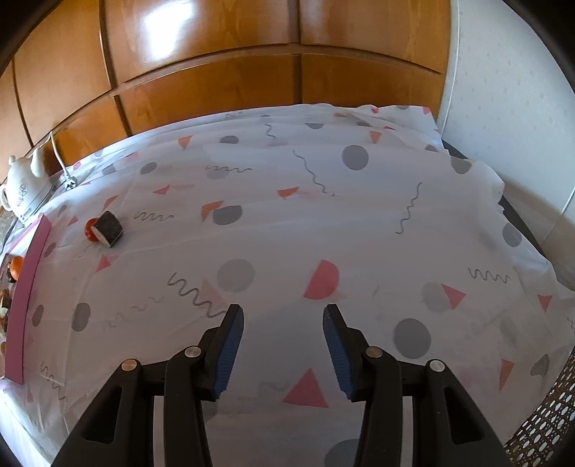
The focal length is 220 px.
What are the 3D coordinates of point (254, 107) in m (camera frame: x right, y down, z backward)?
(-0.057, -0.298, -0.387)

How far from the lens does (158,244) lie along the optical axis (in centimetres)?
19.6

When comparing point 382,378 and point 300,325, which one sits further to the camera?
point 300,325

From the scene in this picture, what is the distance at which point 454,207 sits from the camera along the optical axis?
20.3 cm

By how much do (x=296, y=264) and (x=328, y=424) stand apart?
11.9 cm

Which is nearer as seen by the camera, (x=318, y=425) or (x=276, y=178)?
(x=318, y=425)

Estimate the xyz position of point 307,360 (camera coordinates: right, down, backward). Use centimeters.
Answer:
(1.6, 6.9, -12.6)

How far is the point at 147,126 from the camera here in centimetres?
36.8

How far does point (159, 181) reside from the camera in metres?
0.271

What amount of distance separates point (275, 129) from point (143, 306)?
0.292 metres

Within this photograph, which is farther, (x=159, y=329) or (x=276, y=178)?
(x=276, y=178)

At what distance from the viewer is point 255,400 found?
0.110m

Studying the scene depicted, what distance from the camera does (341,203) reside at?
21.9cm

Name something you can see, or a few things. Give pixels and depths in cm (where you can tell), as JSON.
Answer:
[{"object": "dark roll", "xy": [109, 229], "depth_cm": 18.6}, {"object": "small red fruit", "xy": [88, 230]}]

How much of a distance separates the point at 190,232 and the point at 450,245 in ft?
0.864

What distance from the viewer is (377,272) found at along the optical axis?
0.166 meters

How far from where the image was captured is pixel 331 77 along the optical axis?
0.344 metres

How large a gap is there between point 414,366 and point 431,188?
0.731 ft
